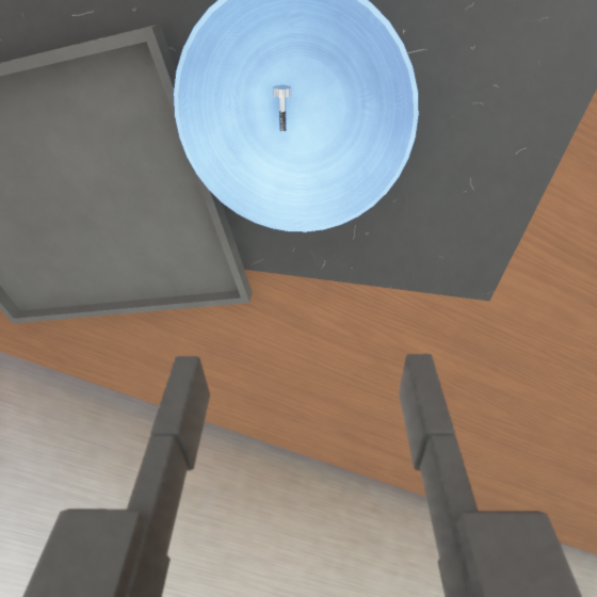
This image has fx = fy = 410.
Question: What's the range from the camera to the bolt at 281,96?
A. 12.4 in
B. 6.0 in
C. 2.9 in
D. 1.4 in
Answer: A

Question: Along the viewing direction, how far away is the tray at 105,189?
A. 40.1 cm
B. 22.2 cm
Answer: A

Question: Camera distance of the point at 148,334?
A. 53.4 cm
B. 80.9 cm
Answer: A

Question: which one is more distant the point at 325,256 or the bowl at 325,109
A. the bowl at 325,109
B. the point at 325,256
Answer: B

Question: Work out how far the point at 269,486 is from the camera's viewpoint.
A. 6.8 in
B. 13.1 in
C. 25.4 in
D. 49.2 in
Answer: C

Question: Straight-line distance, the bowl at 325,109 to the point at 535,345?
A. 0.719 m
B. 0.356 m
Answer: B

